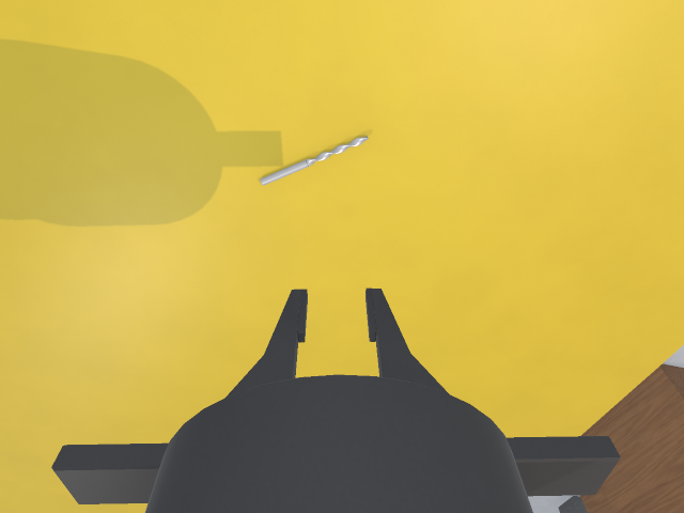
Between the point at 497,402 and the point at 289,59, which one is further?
the point at 497,402

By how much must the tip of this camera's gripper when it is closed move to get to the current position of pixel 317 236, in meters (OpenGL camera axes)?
(-0.013, 0.025, -0.121)

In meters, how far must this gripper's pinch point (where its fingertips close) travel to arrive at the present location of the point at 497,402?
0.30

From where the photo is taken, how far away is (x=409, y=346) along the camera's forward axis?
1.119 feet

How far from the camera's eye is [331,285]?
0.30 meters

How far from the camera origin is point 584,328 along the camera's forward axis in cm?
33.3

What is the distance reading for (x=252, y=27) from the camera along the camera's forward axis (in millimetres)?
202

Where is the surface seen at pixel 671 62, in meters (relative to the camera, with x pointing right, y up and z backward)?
(0.163, 0.096, -0.216)

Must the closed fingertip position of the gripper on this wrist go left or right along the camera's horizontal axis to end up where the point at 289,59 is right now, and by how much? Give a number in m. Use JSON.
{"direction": "left", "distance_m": 0.024}

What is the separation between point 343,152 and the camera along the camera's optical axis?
0.24 meters

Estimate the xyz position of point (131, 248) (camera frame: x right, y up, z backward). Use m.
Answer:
(-0.133, 0.005, -0.277)

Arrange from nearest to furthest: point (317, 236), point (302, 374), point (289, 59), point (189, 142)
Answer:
point (289, 59) → point (189, 142) → point (317, 236) → point (302, 374)

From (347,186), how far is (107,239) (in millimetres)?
153

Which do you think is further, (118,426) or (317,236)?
(118,426)

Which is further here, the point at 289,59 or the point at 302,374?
the point at 302,374

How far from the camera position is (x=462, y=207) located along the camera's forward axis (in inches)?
10.42

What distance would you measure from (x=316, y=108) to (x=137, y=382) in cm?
27.2

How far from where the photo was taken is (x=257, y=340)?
33.2 cm

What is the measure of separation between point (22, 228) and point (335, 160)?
194mm

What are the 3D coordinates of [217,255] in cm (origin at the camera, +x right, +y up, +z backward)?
(-8.0, 0.0, -28.2)

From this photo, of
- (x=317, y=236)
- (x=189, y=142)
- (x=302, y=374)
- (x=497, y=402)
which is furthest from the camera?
(x=497, y=402)

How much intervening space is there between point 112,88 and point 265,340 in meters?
0.20

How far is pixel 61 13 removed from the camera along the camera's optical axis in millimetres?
197

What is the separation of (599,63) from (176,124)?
21.5 cm

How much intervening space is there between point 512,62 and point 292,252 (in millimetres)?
163

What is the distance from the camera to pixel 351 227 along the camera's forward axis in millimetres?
271

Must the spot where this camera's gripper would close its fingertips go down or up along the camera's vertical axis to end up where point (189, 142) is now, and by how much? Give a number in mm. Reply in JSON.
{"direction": "up", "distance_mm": 74}
